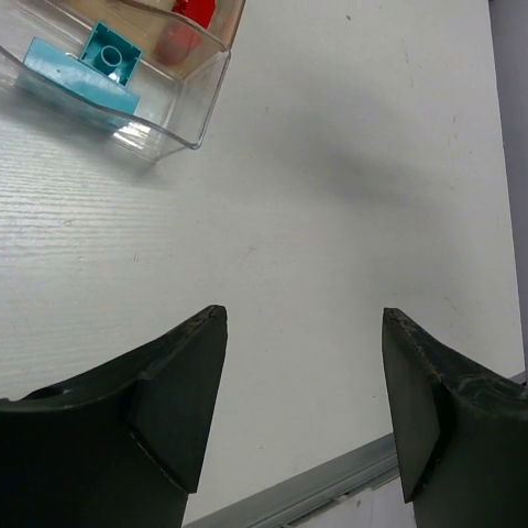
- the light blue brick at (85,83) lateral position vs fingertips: 14 centimeters to the left
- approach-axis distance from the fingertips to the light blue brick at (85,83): 17 centimeters
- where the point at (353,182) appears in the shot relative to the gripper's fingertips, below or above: above
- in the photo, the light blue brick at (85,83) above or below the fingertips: above
